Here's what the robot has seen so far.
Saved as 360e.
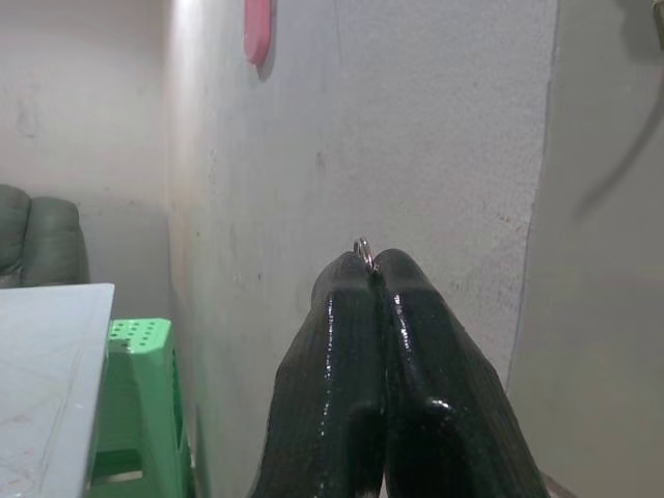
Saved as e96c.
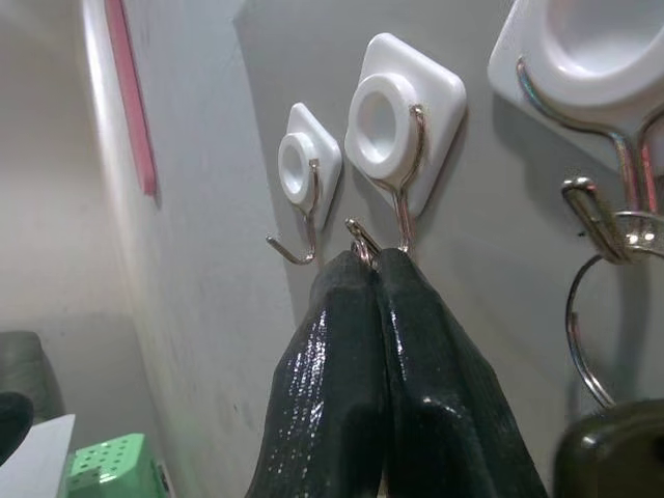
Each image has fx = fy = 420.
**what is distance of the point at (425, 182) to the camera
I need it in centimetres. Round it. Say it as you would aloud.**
Eleven centimetres.

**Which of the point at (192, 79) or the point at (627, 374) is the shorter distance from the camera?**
The point at (627, 374).

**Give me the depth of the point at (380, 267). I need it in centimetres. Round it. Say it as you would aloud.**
Nine centimetres.

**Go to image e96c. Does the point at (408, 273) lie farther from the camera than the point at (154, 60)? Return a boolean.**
False

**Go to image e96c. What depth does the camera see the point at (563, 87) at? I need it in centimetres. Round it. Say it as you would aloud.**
Eight centimetres.

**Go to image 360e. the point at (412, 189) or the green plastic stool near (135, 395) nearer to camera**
The point at (412, 189).

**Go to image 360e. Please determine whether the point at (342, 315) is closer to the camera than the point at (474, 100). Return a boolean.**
True

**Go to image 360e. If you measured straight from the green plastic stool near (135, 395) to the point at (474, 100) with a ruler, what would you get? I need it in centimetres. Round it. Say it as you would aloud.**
Eighty-nine centimetres.

